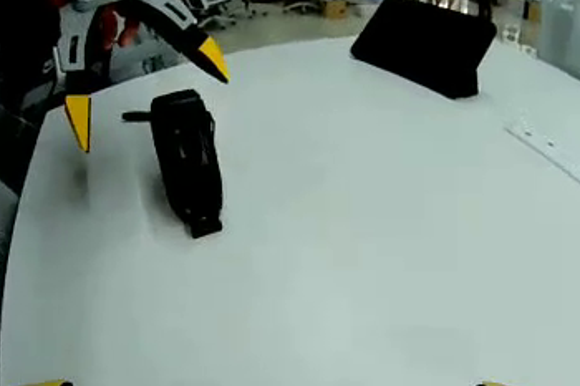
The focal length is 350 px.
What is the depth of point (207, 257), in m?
0.237
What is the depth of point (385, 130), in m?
0.343
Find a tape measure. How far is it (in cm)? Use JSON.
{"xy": [184, 159], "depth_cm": 25.8}
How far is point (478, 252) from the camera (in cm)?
22.1
